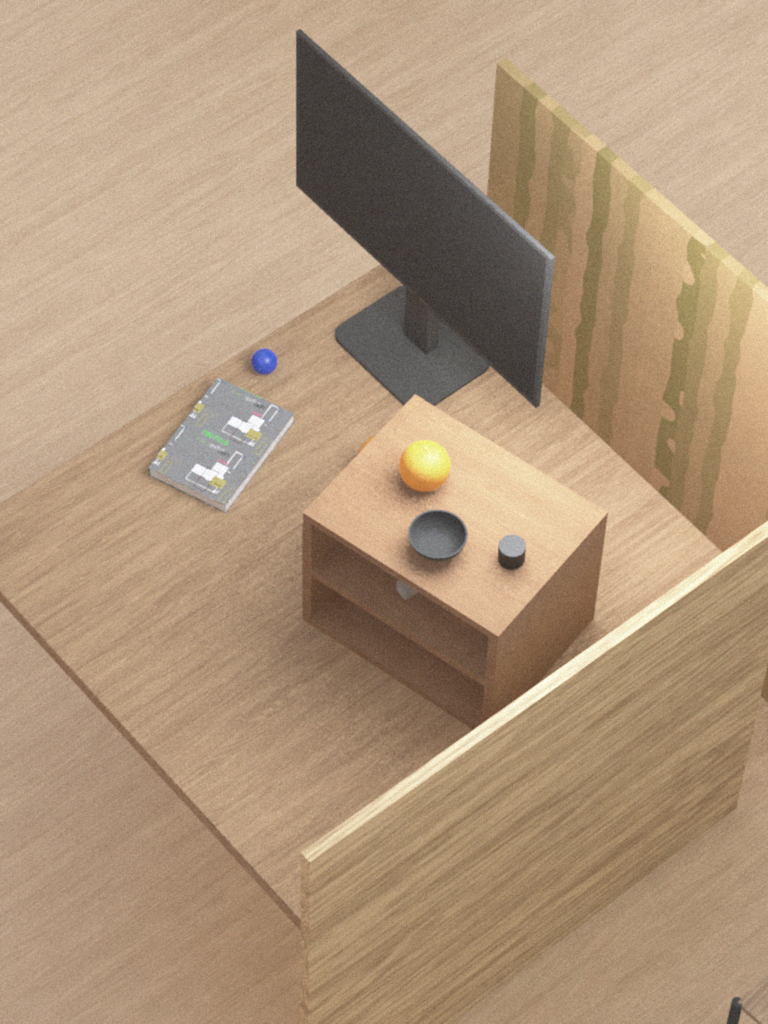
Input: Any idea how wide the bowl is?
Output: Approximately 0.09 metres.
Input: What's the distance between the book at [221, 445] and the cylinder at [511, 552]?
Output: Approximately 0.66 metres.
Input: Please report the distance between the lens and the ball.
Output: Approximately 5.30 metres.
